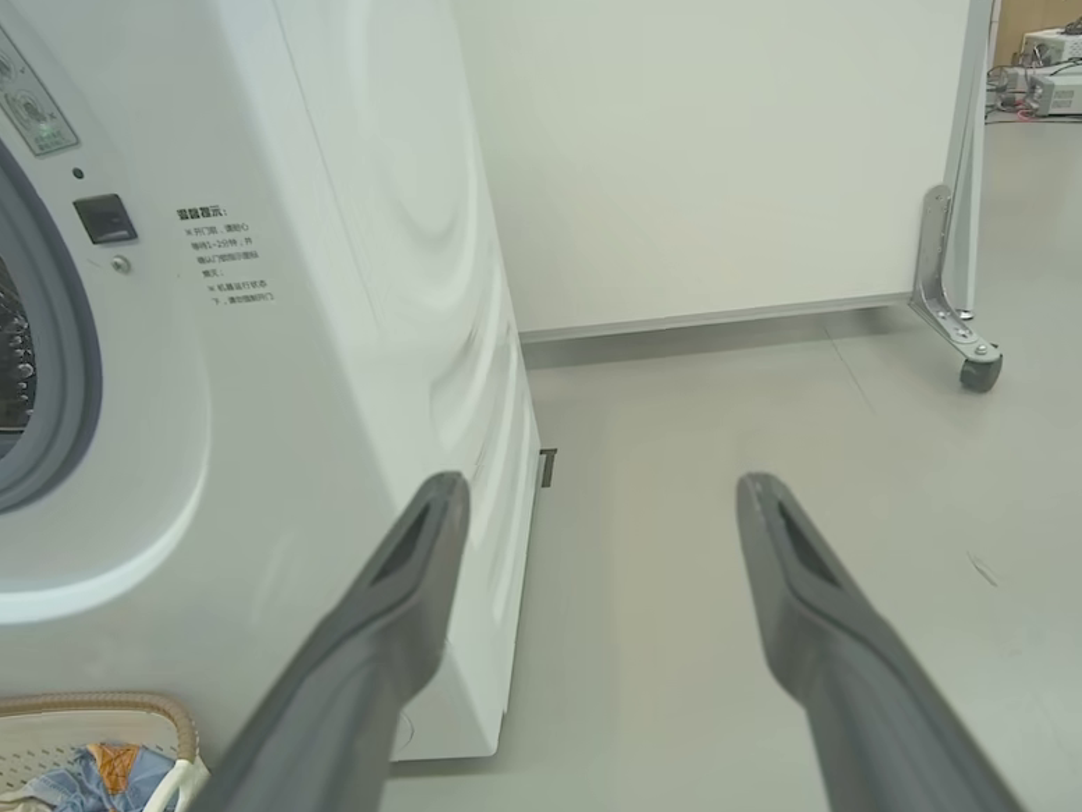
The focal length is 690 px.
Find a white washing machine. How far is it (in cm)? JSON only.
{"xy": [103, 346], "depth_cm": 35.1}
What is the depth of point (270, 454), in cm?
36.5
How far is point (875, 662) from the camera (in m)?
0.078
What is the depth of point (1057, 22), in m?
2.340
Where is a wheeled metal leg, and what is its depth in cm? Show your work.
Location: (982, 367)
Edges: (922, 216), (975, 391)
Span in pixels = √((975 - 922)² + (391 - 216)²) = 183 px
Actual span ≈ 25.1 cm
Distance = focal length × actual span / span in pixels = 690 × 25.1 / 183 = 94.6 cm
